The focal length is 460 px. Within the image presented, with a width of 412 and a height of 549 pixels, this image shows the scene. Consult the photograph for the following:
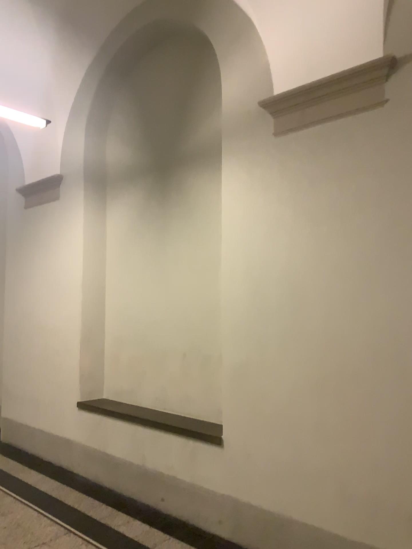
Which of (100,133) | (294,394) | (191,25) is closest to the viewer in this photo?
(294,394)

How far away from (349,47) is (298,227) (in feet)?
3.74

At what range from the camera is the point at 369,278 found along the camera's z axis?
263cm

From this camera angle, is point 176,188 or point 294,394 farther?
point 176,188

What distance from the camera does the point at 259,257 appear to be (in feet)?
10.3

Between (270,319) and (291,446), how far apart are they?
81 centimetres

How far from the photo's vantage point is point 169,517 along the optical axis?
3.55m

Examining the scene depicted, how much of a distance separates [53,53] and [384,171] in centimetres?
367

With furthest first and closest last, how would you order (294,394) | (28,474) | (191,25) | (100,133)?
(100,133) → (28,474) → (191,25) → (294,394)

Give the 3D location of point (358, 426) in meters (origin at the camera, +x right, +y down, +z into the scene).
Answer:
(0.88, 0.91, 2.62)

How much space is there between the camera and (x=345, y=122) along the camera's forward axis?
2.79 meters

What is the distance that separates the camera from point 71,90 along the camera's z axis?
16.3 ft

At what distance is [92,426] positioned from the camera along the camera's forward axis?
432cm

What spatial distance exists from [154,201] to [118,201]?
55 centimetres

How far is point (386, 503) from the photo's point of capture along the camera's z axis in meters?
2.47

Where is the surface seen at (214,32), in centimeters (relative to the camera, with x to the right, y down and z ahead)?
(8, -188, 362)

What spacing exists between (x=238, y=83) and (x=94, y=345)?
2819mm

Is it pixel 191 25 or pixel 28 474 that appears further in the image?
pixel 28 474

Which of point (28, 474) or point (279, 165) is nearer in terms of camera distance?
point (279, 165)

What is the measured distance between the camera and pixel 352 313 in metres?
2.69

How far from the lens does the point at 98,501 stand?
12.5 ft

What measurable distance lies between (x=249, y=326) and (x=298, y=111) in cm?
148

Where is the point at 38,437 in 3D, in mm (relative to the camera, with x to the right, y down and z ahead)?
(-1788, 1816, 4887)
